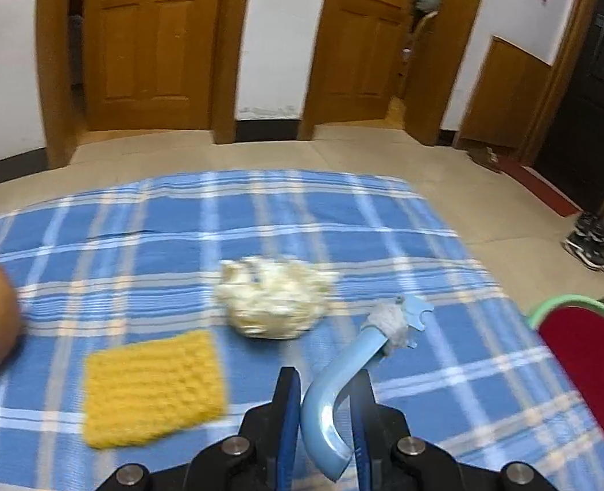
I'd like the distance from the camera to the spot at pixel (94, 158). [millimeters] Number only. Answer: 1549
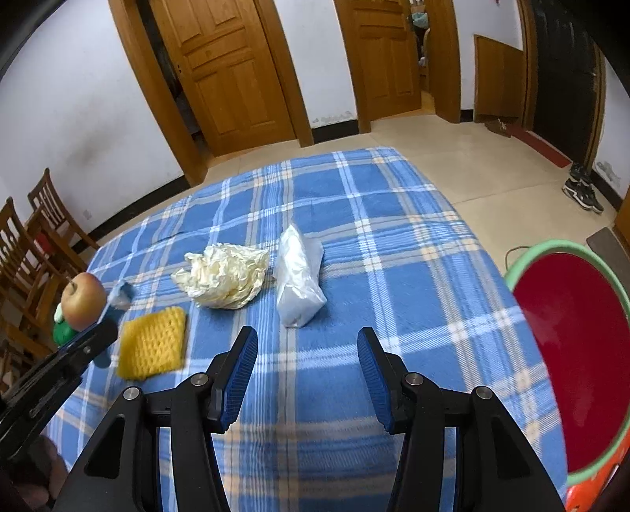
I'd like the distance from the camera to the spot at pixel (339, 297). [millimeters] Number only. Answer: 171
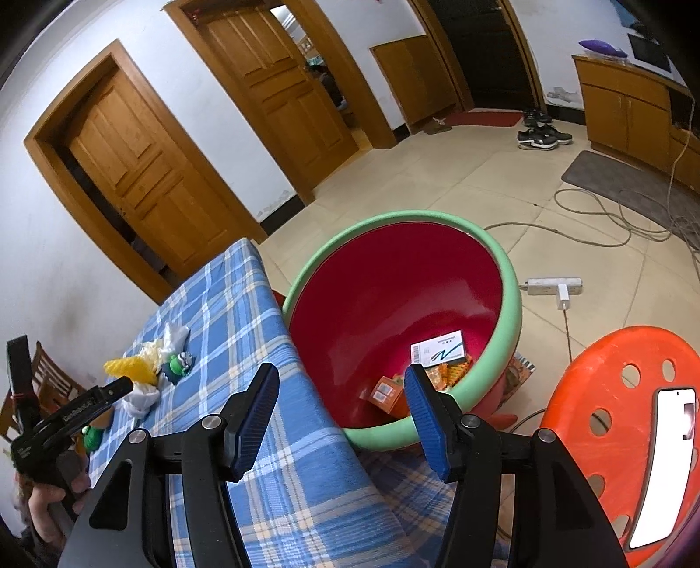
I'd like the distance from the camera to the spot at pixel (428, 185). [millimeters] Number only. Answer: 1360
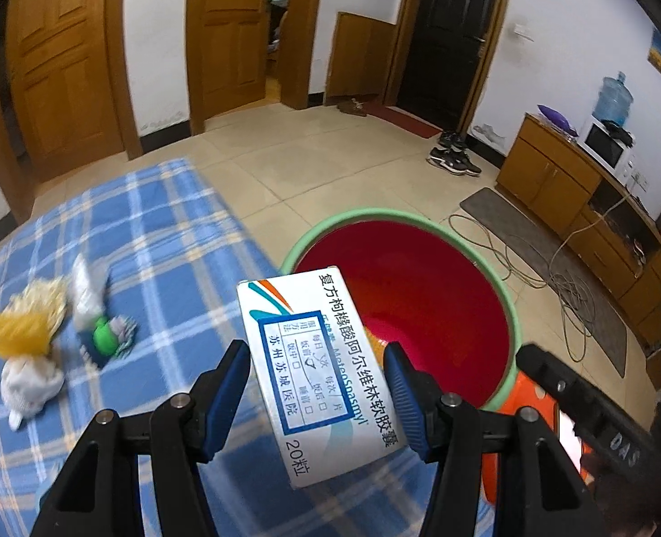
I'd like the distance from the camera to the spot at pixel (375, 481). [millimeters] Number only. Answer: 130
